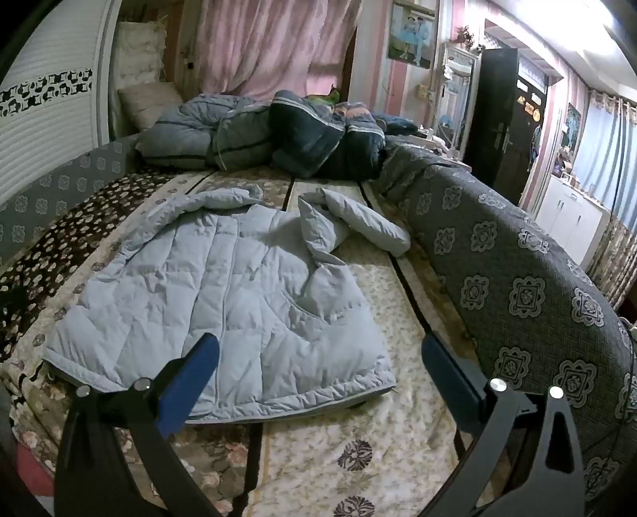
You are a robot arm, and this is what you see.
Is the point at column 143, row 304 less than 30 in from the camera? yes
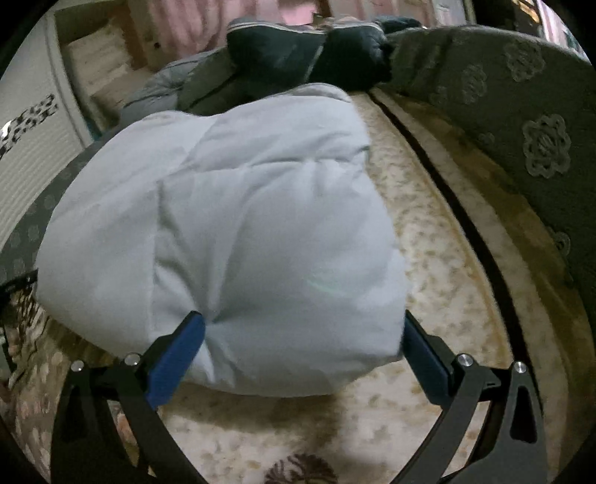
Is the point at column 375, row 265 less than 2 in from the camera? no
